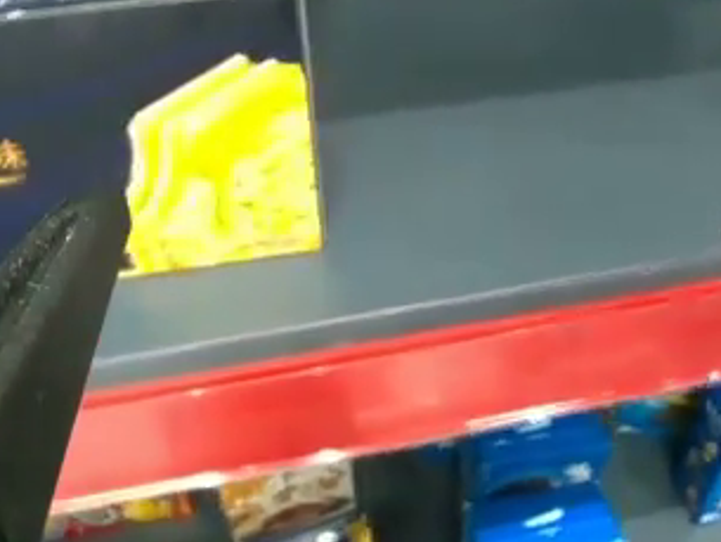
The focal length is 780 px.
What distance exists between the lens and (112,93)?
243 mm

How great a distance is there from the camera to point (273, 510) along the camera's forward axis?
0.633m

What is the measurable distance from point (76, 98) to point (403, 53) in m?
0.210

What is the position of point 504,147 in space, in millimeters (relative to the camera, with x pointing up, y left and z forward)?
(56, -65, 348)

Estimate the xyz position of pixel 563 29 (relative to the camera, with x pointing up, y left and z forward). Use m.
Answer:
(0.133, -0.112, 0.420)

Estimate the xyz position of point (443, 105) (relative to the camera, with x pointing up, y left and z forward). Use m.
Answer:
(0.081, -0.040, 0.374)

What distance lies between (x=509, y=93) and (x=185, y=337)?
20.4 centimetres

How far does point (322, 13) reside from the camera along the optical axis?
17.42 inches

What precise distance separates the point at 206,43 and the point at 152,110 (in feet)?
0.096

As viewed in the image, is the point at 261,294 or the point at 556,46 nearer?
the point at 261,294

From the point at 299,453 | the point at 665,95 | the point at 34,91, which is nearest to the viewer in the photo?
the point at 34,91

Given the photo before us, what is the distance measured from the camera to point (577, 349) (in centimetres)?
28.6

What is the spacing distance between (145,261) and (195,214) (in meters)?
0.029

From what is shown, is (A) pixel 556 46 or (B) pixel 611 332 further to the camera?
(A) pixel 556 46

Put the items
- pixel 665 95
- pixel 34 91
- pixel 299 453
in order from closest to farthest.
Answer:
1. pixel 34 91
2. pixel 299 453
3. pixel 665 95

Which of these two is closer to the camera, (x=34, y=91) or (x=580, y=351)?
(x=34, y=91)

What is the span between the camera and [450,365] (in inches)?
10.94

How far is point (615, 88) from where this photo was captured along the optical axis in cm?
37.8

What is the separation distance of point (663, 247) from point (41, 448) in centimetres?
26.0

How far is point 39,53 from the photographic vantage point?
0.753 ft

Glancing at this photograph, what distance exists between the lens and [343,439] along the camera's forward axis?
27.9cm

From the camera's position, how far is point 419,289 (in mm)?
285

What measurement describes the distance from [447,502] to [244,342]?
1.486ft
